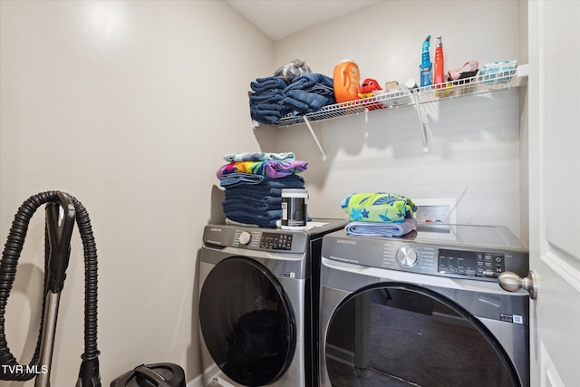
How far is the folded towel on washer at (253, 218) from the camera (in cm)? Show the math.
Edge pixels: (225, 217), (281, 216)
Physical size ≈ 28.8 cm
Size in pixels = sqrt((281 - 225)^2 + (217 - 216)^2) = 56 px
Focal length ≈ 280 px
Depth = focal length * physical size / size in pixels = 280 * 28.8 / 56 = 144.0 cm
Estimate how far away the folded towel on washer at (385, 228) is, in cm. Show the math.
Edge pixels: (345, 231), (416, 226)
Physical size ≈ 29.1 cm
Size in pixels = sqrt((416 - 345)^2 + (231 - 226)^2) = 71 px
Depth = focal length * physical size / size in pixels = 280 * 29.1 / 71 = 114.8 cm
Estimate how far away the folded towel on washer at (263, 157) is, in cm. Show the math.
Edge pixels: (223, 157), (295, 155)
Physical size ≈ 38.7 cm
Size in pixels = sqrt((295 - 223)^2 + (157 - 155)^2) = 72 px
Depth = focal length * physical size / size in pixels = 280 * 38.7 / 72 = 150.5 cm
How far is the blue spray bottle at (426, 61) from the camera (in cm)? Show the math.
Edge pixels: (426, 36), (426, 86)
Physical size ≈ 26.0 cm
Size in pixels = 86 - 36 = 50 px
Depth = focal length * physical size / size in pixels = 280 * 26.0 / 50 = 145.6 cm
